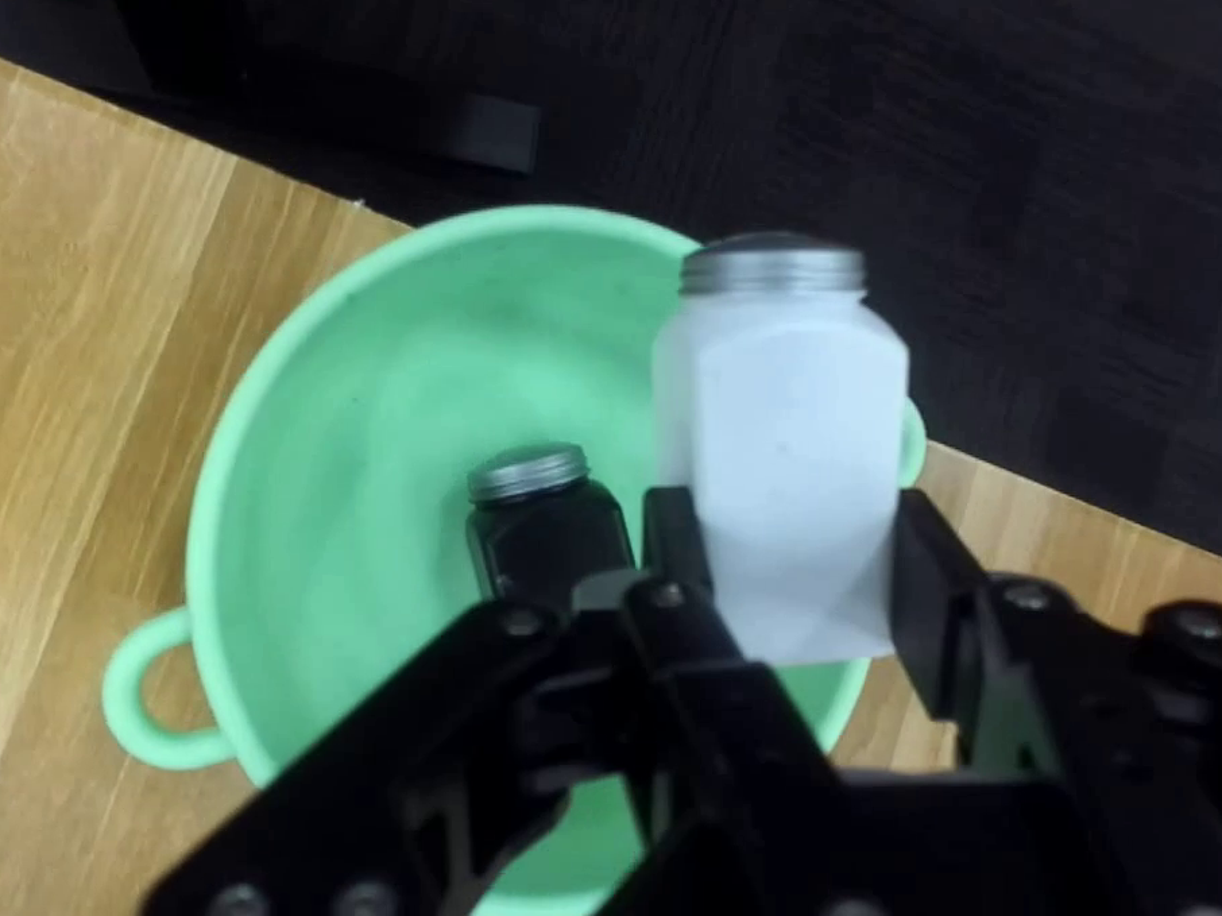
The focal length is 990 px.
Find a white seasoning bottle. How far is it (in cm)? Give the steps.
Position in the image: (778, 354)
Edge pixels: (780, 234), (780, 663)
Size in the image = 663 - 234 = 429 px
Real size: about 7.0 cm
Depth = focal length * real size / size in the image = 990 * 7.0 / 429 = 16.2 cm
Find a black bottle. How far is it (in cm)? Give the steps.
Position in the image: (544, 529)
Edge pixels: (469, 549), (621, 511)
Size in the image = sqrt((621 - 469)^2 + (549 - 511)^2) = 157 px
Real size: about 3.8 cm
Depth = focal length * real size / size in the image = 990 * 3.8 / 157 = 24.0 cm
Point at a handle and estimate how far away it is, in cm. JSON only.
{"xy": [173, 749], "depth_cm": 20.8}
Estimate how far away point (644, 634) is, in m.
0.119
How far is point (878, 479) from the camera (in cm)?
15.8
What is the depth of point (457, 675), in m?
0.109
